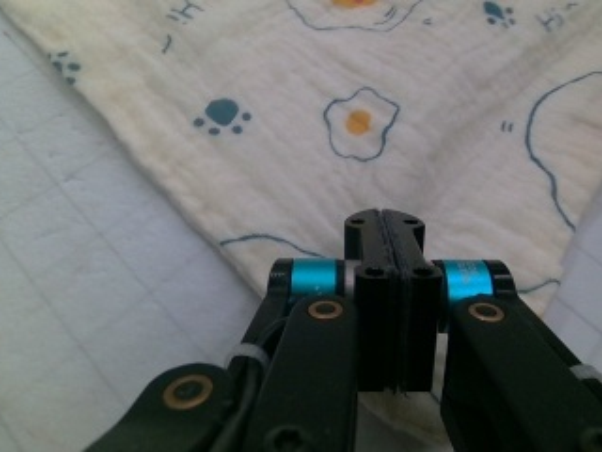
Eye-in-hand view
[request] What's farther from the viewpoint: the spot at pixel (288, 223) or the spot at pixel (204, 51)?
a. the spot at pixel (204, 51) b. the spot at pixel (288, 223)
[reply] a
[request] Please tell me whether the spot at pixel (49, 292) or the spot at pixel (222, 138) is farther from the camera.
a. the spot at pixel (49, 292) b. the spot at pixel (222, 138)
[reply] b
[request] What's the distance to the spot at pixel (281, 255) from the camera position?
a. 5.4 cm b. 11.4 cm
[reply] b
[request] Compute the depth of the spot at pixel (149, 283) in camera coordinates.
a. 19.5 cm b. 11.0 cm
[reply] b
